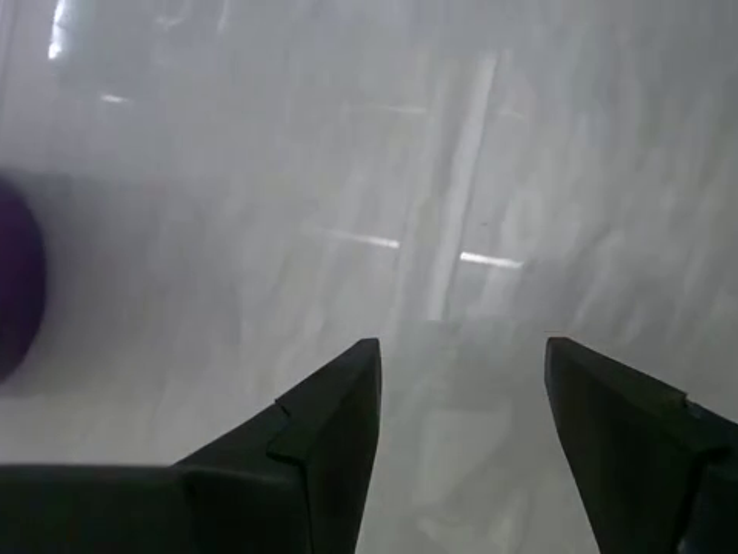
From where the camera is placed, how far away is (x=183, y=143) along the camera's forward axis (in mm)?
209

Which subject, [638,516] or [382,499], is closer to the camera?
[638,516]

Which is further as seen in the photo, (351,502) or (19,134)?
(19,134)

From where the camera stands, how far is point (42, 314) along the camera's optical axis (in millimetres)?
230

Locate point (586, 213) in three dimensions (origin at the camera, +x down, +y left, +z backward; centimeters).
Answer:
(-2.1, -7.1, -15.5)

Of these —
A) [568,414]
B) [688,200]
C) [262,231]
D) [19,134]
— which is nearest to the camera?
[568,414]

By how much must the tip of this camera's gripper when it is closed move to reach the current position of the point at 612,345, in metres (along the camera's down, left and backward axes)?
(0.002, -0.057, -0.043)

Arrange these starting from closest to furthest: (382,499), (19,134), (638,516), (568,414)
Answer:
(638,516)
(568,414)
(382,499)
(19,134)

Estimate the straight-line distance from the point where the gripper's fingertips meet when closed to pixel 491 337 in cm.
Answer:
6.0

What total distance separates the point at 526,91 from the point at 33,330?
0.224 m

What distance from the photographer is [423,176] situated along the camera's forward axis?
0.175 meters

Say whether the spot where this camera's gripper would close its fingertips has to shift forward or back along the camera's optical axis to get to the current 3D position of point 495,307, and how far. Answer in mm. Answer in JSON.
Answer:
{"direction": "forward", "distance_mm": 57}

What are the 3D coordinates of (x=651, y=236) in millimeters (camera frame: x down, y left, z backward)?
(-13, -89, -148)

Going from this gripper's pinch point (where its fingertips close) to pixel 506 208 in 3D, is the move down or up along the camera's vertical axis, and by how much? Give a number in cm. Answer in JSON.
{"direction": "up", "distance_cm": 4.3}

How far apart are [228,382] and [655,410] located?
164mm

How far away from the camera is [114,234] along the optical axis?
21.9 cm

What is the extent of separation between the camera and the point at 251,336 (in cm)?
19.6

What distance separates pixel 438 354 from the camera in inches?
6.72

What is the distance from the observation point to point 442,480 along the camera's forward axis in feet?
0.553

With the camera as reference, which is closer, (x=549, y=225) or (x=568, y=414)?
(x=568, y=414)

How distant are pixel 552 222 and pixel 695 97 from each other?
0.058 meters

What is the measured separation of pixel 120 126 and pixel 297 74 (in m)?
0.083

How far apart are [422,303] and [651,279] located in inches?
2.94

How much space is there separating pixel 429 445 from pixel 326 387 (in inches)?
4.03

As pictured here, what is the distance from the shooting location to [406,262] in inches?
6.92

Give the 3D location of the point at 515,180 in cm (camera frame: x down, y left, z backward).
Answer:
(-3.2, -5.0, -16.4)

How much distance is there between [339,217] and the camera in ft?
0.607
